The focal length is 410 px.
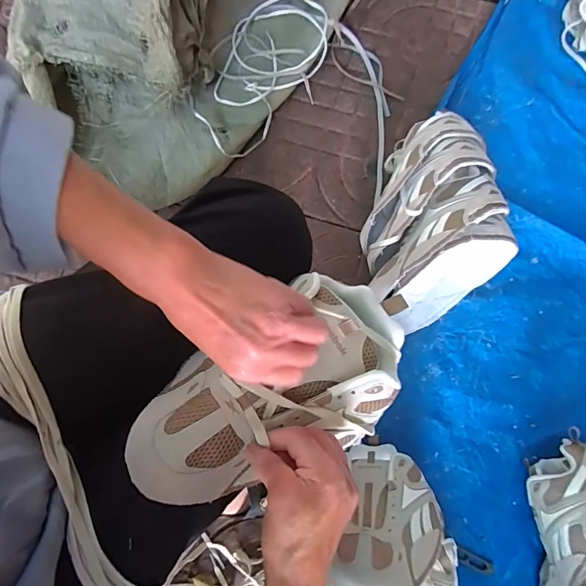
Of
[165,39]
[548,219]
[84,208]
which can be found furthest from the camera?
[548,219]

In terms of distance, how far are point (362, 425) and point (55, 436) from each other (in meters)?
0.256

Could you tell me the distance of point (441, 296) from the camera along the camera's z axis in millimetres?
721

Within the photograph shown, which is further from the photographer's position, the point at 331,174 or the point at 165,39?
the point at 331,174

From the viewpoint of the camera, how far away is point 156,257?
9.59 inches

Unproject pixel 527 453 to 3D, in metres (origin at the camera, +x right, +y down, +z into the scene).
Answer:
(0.378, 0.261, 0.679)

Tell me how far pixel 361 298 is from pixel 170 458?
208 mm

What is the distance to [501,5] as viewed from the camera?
2.736ft

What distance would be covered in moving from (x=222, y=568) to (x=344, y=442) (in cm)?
43.5

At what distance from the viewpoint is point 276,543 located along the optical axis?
24.8 cm

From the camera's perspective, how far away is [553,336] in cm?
72.4

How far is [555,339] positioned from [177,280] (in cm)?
70.6

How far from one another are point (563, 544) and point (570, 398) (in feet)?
0.782

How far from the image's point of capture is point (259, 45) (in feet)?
2.541

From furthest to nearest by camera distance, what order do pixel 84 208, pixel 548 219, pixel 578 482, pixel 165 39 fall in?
pixel 548 219 → pixel 165 39 → pixel 578 482 → pixel 84 208

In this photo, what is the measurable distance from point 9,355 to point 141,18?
59.7cm

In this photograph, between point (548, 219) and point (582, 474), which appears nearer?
point (582, 474)

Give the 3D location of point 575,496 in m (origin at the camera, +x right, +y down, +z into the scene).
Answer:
(0.377, 0.274, 0.564)

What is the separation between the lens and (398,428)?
2.211 feet

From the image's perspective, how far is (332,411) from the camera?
0.323 m

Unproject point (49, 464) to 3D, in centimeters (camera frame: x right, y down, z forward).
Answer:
(-19.7, 13.9, 31.5)

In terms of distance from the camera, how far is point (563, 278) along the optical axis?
0.746 meters
